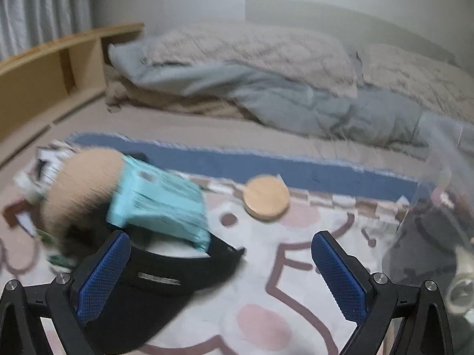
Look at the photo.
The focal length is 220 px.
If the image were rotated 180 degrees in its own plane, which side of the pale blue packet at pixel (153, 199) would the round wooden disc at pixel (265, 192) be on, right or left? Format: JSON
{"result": "left"}

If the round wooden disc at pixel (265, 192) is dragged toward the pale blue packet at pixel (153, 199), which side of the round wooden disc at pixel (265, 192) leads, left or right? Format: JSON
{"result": "left"}

